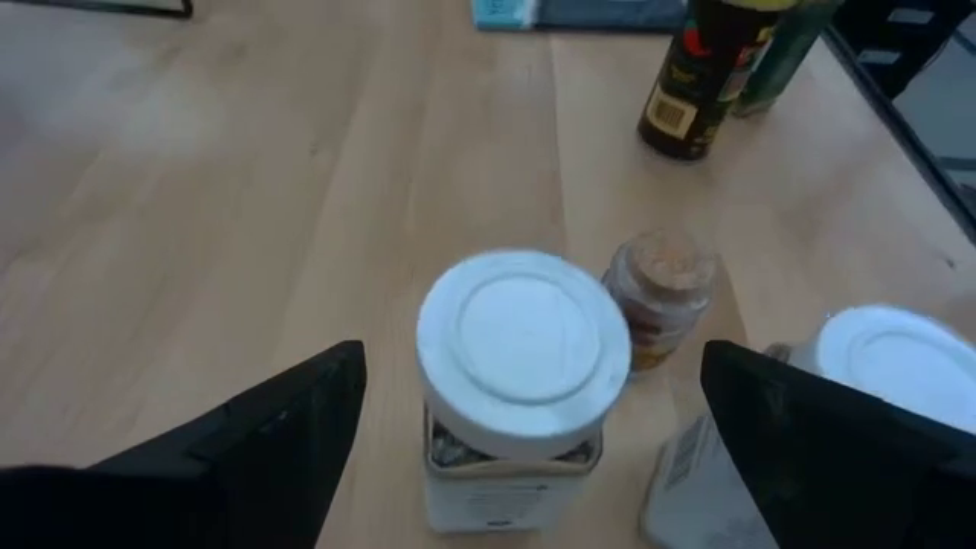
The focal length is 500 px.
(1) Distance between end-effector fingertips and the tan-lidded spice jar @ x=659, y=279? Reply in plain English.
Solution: The tan-lidded spice jar @ x=659, y=279 lies roughly 8.3 cm from the fingertips.
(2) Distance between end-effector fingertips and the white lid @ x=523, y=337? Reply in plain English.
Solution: The white lid @ x=523, y=337 lies roughly 1.3 cm from the fingertips.
